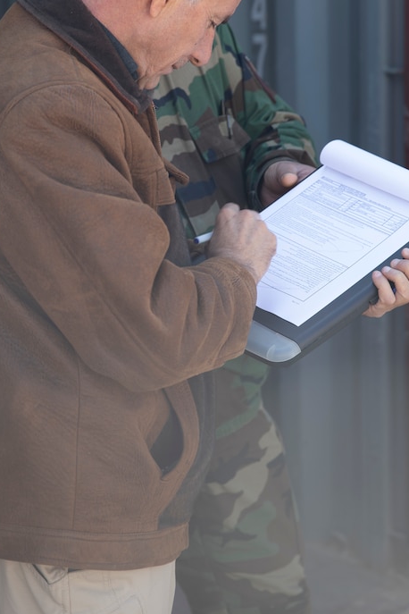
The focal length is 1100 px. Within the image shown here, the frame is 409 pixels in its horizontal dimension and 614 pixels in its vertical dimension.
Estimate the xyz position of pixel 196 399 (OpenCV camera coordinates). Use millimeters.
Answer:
(-11, 124, 1499)

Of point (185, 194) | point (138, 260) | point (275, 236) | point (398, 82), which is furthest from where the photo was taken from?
point (398, 82)

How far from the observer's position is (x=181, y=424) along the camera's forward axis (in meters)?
1.45

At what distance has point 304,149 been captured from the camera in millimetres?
2065

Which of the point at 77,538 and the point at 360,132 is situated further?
the point at 360,132

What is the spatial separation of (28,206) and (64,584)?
1.59ft

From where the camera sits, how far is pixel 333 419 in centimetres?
328

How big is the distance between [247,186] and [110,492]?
2.85 feet

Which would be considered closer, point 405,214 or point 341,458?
point 405,214

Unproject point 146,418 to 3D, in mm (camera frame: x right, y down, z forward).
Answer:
(-74, 140, 1402)

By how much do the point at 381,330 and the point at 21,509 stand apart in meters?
1.87

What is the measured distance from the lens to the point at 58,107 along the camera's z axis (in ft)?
4.09

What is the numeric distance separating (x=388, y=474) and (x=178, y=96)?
151 cm

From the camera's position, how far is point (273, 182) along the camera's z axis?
1961 mm

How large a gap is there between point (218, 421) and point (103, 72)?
94 cm

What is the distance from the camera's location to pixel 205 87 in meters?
2.09

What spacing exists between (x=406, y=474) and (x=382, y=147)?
0.91 meters

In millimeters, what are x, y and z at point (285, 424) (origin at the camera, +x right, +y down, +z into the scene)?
(243, 351, 3350)

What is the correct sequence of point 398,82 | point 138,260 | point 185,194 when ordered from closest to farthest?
point 138,260 < point 185,194 < point 398,82

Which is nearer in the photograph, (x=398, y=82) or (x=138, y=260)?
(x=138, y=260)

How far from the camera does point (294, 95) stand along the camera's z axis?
3106mm

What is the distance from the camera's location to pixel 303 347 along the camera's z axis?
1.48 meters

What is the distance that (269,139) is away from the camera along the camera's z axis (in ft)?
6.83
